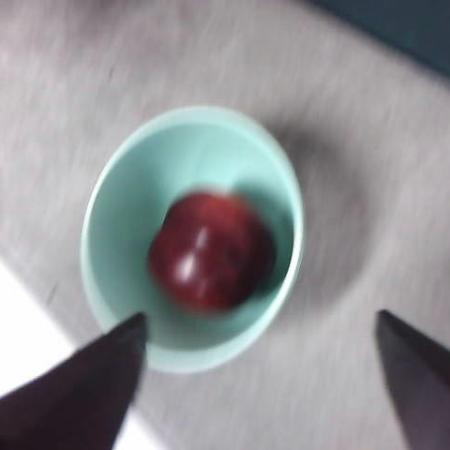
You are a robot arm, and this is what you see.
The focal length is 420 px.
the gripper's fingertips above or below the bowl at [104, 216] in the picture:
below
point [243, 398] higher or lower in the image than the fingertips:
lower
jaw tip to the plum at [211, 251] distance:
8.0 centimetres
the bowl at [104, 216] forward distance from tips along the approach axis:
10.7 centimetres
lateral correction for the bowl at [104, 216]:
left
